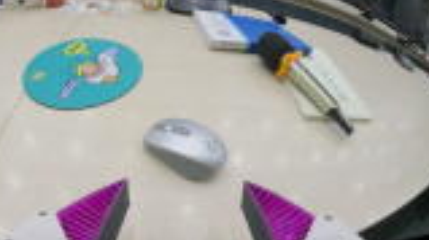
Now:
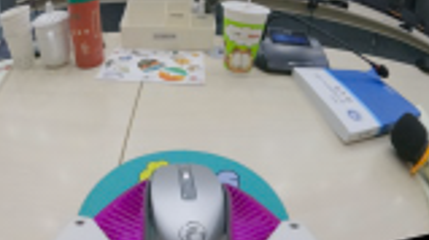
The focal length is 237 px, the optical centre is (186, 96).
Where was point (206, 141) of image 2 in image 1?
[110, 37]
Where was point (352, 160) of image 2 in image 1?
[212, 58]
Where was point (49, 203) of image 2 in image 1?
[16, 60]
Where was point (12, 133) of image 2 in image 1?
[0, 37]
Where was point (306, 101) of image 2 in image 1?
[194, 28]
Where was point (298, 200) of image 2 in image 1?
[154, 65]
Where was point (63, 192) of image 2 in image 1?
[24, 55]
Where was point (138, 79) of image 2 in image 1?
[83, 12]
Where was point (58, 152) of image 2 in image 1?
[26, 41]
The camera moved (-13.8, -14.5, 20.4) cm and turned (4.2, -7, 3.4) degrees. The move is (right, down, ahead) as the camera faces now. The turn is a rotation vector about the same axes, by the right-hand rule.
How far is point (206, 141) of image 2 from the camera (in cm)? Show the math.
Match in image 1: (110, 37)
Lens distortion: too large to triangulate
Depth ≈ 31.2 cm
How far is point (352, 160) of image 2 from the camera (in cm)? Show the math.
Match in image 1: (212, 58)
Lens distortion: too large to triangulate
Depth ≈ 27.9 cm
